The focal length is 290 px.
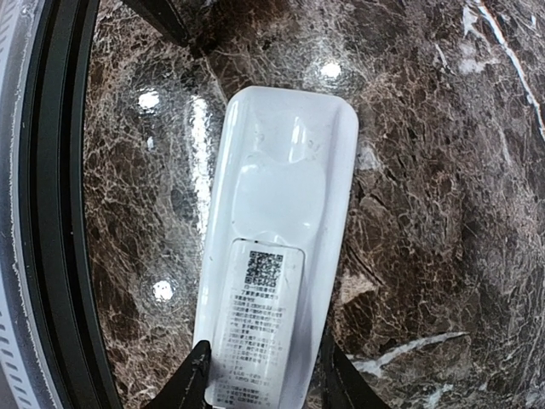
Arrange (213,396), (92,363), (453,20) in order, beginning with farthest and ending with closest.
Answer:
1. (92,363)
2. (453,20)
3. (213,396)

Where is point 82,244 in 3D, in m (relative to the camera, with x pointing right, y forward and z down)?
(-0.093, 0.128, 0.020)

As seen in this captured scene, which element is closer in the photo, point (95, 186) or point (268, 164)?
point (268, 164)

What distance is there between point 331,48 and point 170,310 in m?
0.14

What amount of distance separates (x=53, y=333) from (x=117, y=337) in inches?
2.07

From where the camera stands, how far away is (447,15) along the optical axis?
10.3 centimetres

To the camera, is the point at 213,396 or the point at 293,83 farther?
the point at 293,83

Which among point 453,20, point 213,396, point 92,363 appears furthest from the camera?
point 92,363

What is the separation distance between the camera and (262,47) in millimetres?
115

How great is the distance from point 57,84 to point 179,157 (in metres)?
0.10

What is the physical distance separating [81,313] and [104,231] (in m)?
0.05

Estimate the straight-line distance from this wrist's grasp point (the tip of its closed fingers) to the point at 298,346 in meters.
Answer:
0.01

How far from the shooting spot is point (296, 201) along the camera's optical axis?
9.2 cm

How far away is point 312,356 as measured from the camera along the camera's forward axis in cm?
9.8

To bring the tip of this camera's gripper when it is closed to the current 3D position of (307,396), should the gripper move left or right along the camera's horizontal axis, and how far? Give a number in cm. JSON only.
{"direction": "right", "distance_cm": 2.0}

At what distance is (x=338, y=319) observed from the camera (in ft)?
0.37

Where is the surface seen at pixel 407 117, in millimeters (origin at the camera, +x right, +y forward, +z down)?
(59, 108, -37)

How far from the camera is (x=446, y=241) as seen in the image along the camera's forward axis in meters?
0.11

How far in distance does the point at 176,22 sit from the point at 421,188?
4.51 inches

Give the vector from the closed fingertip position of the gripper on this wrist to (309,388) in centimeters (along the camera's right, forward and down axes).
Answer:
(2.0, 2.0, 3.2)

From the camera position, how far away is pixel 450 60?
0.342 feet

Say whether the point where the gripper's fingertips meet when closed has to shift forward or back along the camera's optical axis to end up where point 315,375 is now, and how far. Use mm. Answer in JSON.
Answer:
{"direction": "forward", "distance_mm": 19}

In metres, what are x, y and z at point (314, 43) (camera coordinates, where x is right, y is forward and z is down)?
(0.022, 0.112, -0.070)

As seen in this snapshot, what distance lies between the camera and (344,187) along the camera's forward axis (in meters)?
0.10

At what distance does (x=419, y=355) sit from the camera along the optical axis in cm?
10.7

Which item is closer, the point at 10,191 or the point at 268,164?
the point at 268,164
